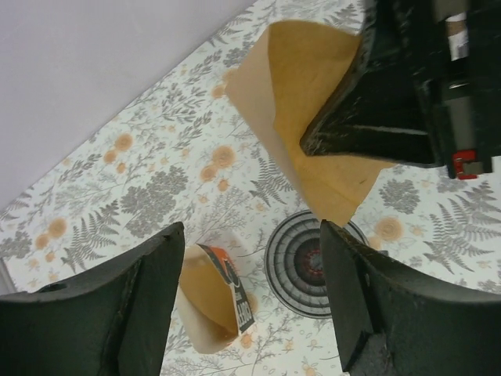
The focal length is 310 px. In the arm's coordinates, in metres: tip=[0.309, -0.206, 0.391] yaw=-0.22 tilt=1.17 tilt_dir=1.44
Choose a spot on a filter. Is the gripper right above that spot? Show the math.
Filter: pixel (293, 258)
Going straight down, the gripper lands at: (290, 259)
Offset right in the picture ≈ 0.002 m
Offset up in the picture ≈ 0.001 m
Picture right, in the arm's axes = (cos(yaw), sin(yaw)) = (cos(-0.22), sin(-0.22)) = (0.976, -0.218)
Picture up, in the arm's axes = (-sin(yaw), cos(yaw)) = (0.218, 0.976)
Move = offset right * picture right + offset up * picture up = 0.002 * (0.976, -0.218) + 0.001 * (0.218, 0.976) = (0.002, 0.001) m
Target = tip + move = (0.309, -0.206) + (0.002, 0.001) = (0.311, -0.205) m
Length of the move = sqrt(0.002^2 + 0.001^2) = 0.002 m
Lined up (within 0.02 m)? 0.002 < 0.02, so yes
